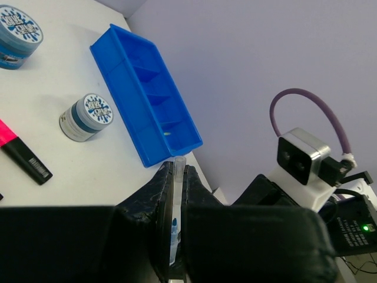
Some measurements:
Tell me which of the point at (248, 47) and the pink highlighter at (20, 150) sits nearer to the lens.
pink highlighter at (20, 150)

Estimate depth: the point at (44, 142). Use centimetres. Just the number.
36.7

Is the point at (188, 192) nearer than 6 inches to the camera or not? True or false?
true

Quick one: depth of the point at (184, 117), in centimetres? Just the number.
68.8

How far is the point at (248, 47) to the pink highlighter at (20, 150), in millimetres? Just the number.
649

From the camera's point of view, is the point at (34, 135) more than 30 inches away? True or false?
false

